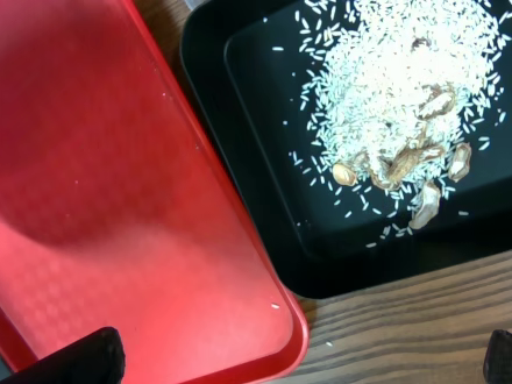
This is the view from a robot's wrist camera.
How far ahead, along the approach direction, is the red tray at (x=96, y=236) from the gripper fingers?
1. 7.9 in
2. 4.3 in
1. 7.9 in
Do we move right or left to line up with the red tray?
1. right
2. left
2. left
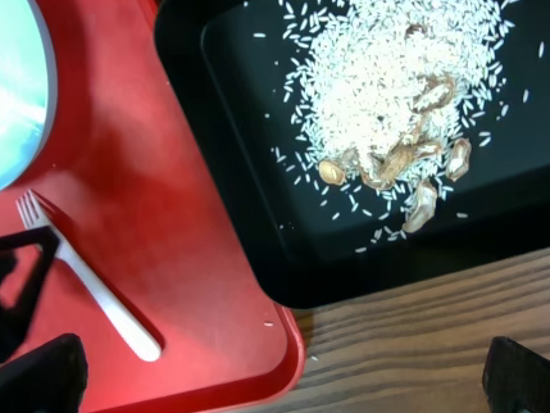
How far ahead, along the approach direction, is the red tray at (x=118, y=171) from the gripper fingers?
1. 16.0 in
2. 7.7 in
3. 33.4 in
4. 3.7 in
2. 7.7 in
Do we move right or left to line up with the red tray?
1. right
2. left
2. left
